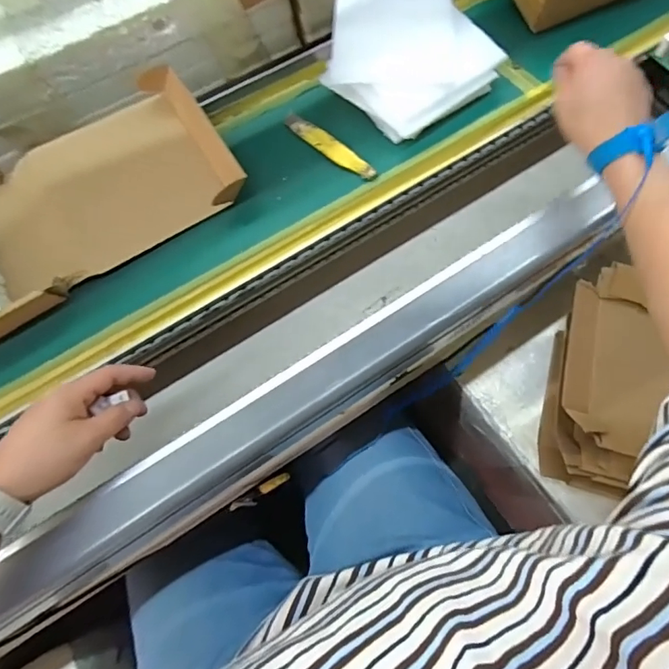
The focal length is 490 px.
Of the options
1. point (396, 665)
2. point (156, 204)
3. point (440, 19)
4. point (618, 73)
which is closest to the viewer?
point (396, 665)

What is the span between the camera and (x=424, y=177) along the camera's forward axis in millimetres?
488

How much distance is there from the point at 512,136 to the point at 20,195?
1.669 ft

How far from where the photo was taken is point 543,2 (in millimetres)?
477

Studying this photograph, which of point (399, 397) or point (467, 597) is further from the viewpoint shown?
point (399, 397)

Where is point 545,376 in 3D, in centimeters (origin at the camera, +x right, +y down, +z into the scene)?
(27.5, 5.2, 61.3)

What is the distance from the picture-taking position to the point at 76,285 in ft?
1.650

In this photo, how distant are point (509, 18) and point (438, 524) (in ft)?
1.930

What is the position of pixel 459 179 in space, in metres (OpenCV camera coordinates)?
(0.140, -0.172, 0.512)

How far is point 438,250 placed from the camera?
0.577m

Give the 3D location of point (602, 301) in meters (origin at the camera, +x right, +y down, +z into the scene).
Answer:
(0.316, -0.039, 0.538)

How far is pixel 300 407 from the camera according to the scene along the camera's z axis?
44.0 cm

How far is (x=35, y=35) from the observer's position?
55.7cm

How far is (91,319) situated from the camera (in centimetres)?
51.1

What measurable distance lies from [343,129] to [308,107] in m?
0.053

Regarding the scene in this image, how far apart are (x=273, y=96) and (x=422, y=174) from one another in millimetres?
200

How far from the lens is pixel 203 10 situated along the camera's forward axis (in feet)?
1.862

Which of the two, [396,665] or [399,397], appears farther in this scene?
[399,397]

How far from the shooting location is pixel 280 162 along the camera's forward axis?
51.0 cm

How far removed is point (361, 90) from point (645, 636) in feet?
1.613

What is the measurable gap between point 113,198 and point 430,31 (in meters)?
0.378

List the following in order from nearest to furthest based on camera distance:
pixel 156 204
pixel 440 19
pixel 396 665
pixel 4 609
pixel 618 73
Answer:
pixel 396 665
pixel 618 73
pixel 4 609
pixel 440 19
pixel 156 204

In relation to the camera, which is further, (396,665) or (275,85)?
(275,85)
